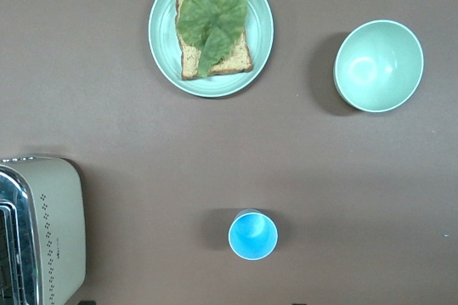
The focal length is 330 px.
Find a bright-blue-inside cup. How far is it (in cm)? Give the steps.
Pixel: (252, 235)
Edge pixels: (229, 235), (277, 235)
Span in pixels = 277 − 229 = 48 px
Physical span ≈ 8.1 cm
Distance = focal length × physical span / span in pixels = 330 × 8.1 / 48 = 55.7 cm
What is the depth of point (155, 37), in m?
0.535
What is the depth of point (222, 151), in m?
0.579
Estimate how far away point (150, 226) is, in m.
0.604
